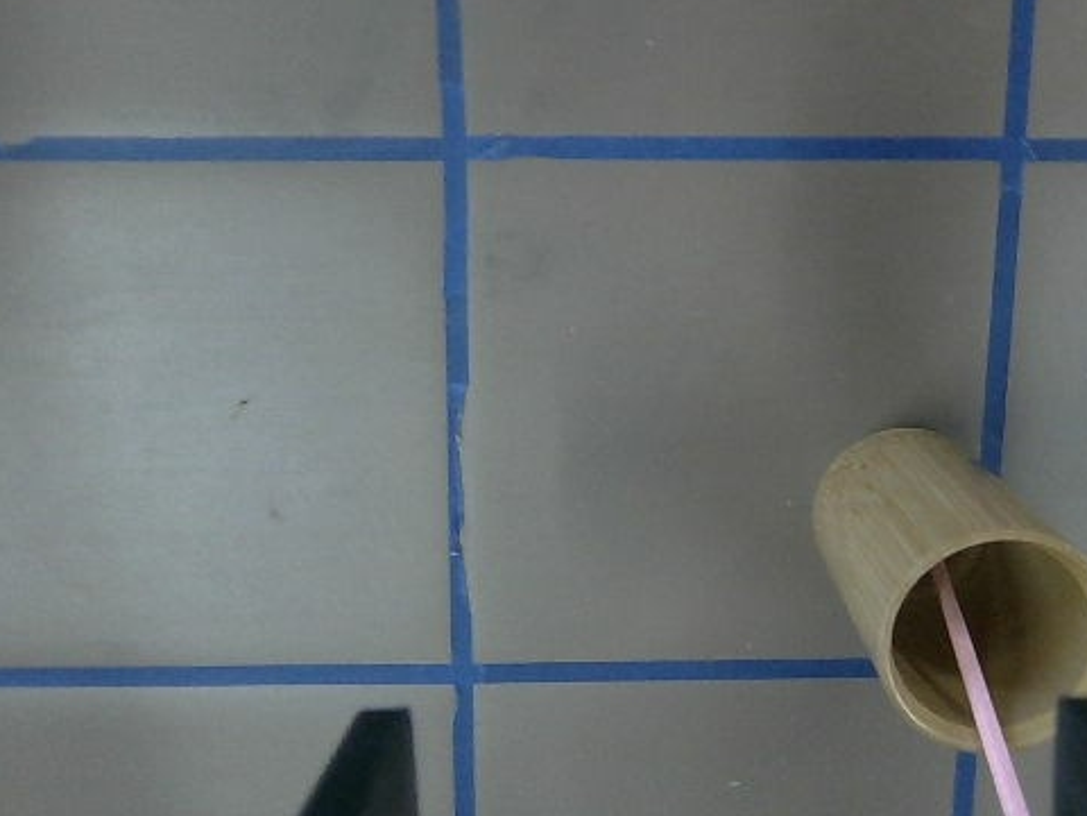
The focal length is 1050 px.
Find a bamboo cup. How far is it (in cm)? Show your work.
Pixel: (904, 504)
Edge pixels: (877, 666), (1031, 512)
Span in the image = √((1031 - 877)² + (666 - 512)²) = 218 px
Real span ≈ 7.5 cm
Distance = focal length × real span / span in the image = 1050 × 7.5 / 218 = 36.1 cm
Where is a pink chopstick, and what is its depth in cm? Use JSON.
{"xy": [995, 746], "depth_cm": 35.3}
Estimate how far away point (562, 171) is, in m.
0.445
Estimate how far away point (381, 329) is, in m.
0.456
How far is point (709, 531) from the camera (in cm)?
47.7
